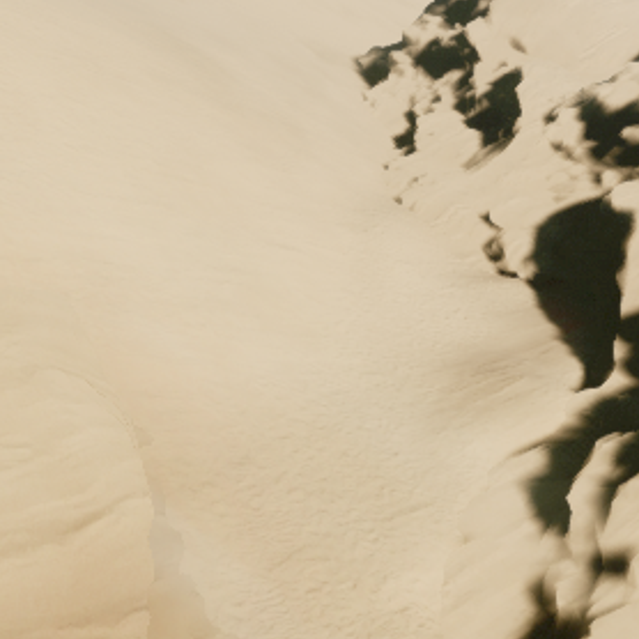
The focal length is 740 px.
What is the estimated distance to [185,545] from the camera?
20.6 metres

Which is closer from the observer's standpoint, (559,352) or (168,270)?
(168,270)

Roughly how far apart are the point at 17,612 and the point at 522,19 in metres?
58.1

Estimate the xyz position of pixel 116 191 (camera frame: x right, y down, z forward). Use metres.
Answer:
(-7.88, -4.68, 30.31)

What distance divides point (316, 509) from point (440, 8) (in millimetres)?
58214

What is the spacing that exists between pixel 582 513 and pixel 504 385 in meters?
8.74

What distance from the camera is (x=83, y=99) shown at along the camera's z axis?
34.4 meters

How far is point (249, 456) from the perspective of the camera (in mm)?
24220

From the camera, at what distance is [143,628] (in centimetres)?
1611

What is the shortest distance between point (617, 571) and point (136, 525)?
46.0 feet

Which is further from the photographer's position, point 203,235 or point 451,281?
point 451,281

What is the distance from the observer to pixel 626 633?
1852cm

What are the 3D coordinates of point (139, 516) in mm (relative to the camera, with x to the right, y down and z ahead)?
(-4107, 4504, 16296)

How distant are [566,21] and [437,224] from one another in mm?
24076

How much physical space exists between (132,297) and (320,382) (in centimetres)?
773

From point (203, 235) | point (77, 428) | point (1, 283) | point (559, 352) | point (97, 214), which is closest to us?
point (77, 428)

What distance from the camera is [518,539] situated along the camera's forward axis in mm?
23280

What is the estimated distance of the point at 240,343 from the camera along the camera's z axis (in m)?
28.3

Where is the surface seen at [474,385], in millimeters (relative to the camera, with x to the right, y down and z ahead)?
(6533, 2874, 30776)

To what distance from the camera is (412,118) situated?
210 ft

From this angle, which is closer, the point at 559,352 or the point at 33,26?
the point at 559,352

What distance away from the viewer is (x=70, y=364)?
18240 millimetres

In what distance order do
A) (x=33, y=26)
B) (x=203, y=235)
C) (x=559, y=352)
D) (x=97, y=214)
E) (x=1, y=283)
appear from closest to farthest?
1. (x=1, y=283)
2. (x=97, y=214)
3. (x=203, y=235)
4. (x=559, y=352)
5. (x=33, y=26)
